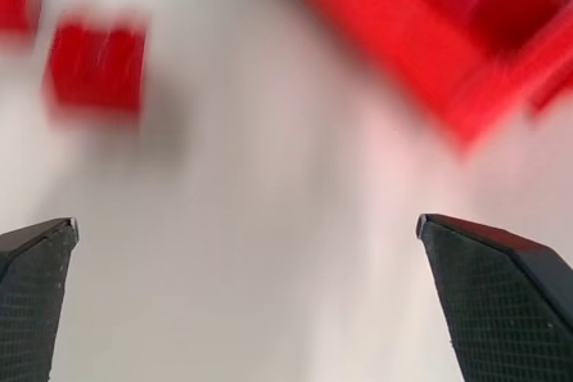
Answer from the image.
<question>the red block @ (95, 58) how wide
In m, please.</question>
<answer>0.032 m</answer>
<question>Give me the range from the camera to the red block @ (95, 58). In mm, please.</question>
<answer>175 mm</answer>
